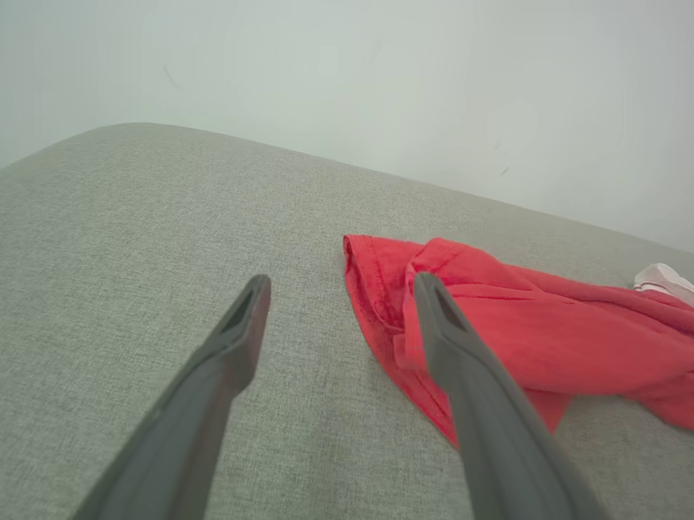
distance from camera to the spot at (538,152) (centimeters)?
60.3 cm.
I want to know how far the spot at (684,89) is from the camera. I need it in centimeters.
53.4 cm.
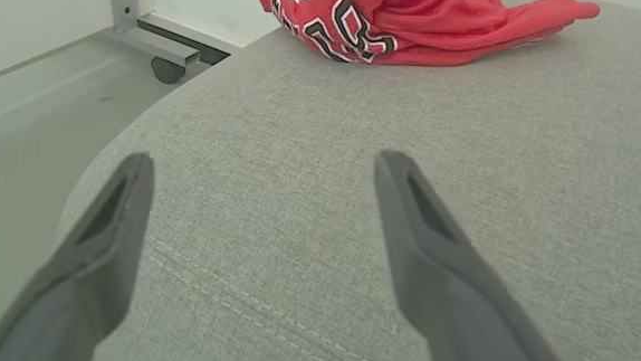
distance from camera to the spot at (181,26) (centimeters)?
103.8 cm.
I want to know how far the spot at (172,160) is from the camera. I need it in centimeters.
31.4 cm.
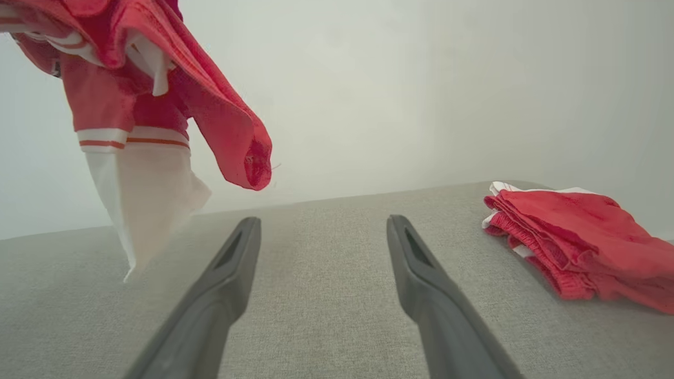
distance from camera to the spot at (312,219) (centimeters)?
43.7 cm.
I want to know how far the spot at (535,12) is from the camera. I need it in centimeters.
57.3 cm.
